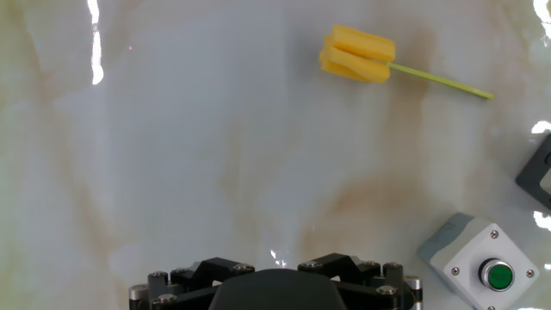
> Tell me how far it is between point 21,290 and point 185,79.
A) 0.642 meters
B) 0.307 meters
C) 0.146 meters
D) 1.346 meters
B)
> At what distance from the camera does point 21,290 appear?
A) 0.101 meters
B) 0.445 meters
C) 0.212 meters
B)
> If I'm looking through this camera, how far away is point 185,79?
A) 1.646 meters
B) 0.851 meters
C) 0.228 meters
D) 0.440 meters
D)
